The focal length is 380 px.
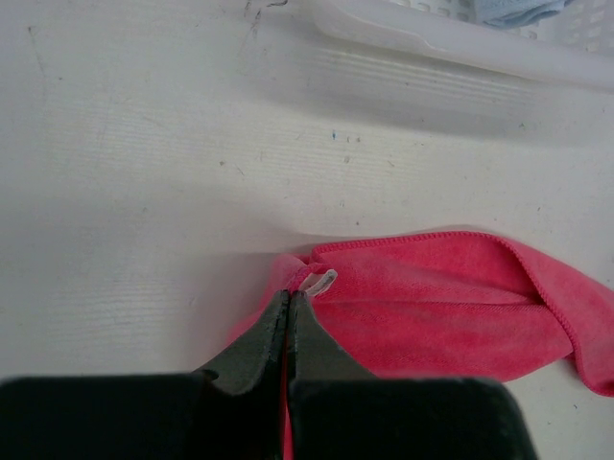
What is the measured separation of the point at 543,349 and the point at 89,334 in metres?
0.33

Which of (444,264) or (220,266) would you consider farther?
(444,264)

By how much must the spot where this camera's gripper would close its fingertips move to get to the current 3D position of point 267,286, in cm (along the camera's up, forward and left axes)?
(-1.1, 10.5, 2.3)

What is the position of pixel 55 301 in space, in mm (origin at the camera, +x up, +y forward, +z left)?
(-41, 222, 155)

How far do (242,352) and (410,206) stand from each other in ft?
0.71

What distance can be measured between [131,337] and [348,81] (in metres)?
0.22

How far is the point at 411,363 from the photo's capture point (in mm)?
272

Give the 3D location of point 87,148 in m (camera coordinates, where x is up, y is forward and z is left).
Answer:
(0.050, 0.218, 0.133)

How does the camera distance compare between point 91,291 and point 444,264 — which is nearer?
point 91,291

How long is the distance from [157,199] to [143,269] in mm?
45

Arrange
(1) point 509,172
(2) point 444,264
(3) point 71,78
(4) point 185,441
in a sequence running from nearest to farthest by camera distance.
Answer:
(4) point 185,441 < (3) point 71,78 < (2) point 444,264 < (1) point 509,172

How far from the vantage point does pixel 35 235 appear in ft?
0.71

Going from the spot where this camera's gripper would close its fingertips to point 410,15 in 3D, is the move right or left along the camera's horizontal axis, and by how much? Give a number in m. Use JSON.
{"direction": "right", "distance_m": 0.049}

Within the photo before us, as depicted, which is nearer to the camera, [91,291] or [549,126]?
[91,291]

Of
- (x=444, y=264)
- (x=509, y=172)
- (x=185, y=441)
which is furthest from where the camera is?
(x=509, y=172)

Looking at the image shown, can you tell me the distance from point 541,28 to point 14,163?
0.37m

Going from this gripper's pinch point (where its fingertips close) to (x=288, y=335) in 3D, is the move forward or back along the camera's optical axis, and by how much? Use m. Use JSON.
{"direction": "back", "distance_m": 0.049}

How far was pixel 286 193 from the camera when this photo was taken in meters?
0.25

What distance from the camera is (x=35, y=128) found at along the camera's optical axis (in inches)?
8.25

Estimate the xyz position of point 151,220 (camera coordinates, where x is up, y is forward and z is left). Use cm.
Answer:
(0.8, 23.1, 10.1)

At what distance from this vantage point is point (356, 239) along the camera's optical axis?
0.27 metres

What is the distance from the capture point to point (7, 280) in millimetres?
214

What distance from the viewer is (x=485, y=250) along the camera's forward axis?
28.4 centimetres

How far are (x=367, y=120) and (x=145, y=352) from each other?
215 millimetres

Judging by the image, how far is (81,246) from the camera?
0.22 meters

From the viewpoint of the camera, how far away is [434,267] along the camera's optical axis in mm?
276

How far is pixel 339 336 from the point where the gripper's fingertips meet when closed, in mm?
122
